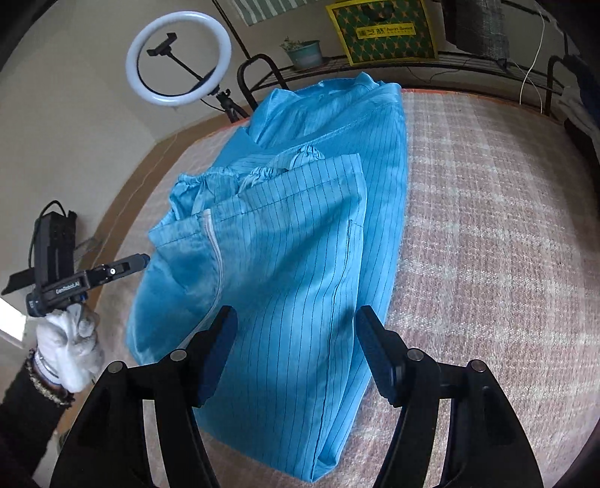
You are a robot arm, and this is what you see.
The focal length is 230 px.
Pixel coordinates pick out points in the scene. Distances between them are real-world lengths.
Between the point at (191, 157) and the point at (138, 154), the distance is 2.141 metres.
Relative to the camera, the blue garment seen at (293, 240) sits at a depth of 0.161 metres.
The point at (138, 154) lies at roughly 1.903 metres from the camera.
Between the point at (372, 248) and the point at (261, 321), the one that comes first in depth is the point at (261, 321).
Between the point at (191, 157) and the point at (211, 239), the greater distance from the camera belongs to the point at (191, 157).
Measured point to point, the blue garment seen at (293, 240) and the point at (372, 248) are 0.055 metres apart.
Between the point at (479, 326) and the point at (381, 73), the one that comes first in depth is the point at (479, 326).
